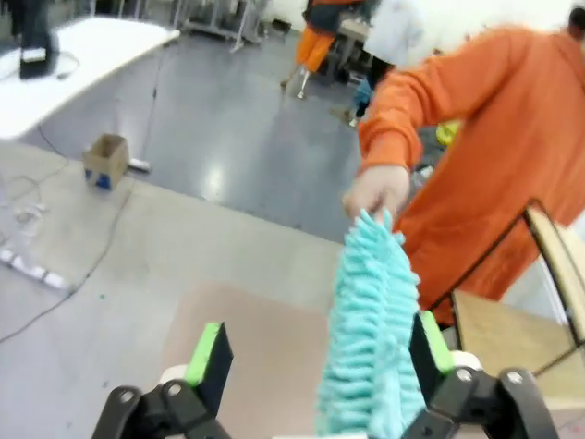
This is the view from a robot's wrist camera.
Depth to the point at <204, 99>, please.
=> 297.6 centimetres
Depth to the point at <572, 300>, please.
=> 25.5 centimetres
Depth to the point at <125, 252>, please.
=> 154.1 centimetres
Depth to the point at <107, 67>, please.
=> 101.7 centimetres
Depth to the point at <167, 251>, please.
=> 164.3 centimetres
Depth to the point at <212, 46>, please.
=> 418.7 centimetres
